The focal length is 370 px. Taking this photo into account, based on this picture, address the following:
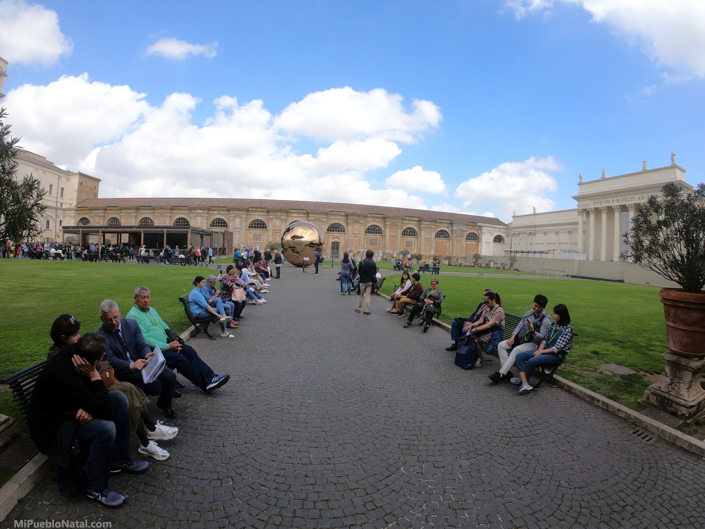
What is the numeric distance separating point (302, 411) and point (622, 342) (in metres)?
7.85

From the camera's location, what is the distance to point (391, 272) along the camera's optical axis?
105 feet

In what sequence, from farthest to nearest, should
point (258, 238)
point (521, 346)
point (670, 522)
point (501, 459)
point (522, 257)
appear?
point (258, 238), point (522, 257), point (521, 346), point (501, 459), point (670, 522)

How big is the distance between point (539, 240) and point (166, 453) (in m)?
77.9

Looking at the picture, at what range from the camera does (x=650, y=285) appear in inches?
1258

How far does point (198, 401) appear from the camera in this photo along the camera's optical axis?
460 cm

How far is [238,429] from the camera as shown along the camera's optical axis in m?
3.88

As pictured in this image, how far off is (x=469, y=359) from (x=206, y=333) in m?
5.37

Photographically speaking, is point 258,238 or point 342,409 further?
point 258,238

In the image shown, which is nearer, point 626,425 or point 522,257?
point 626,425

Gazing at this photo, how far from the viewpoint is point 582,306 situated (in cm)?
1426

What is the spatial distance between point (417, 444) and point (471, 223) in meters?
69.7

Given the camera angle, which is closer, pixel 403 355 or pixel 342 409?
pixel 342 409

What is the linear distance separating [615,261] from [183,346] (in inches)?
2080

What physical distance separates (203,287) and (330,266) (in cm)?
2893

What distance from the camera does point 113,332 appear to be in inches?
159

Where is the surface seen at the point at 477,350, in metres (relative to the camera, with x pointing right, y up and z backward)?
(2.17, -1.48, -6.38)

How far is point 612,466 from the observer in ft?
11.4

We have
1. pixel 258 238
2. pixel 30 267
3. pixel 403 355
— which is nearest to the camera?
pixel 403 355

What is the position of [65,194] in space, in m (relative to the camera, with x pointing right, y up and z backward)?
(-47.62, 11.56, -61.12)

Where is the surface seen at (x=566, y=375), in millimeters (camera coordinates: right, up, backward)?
(3442, -1779, -5926)

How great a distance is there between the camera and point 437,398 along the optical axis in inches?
192

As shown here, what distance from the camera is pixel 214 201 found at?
6112cm
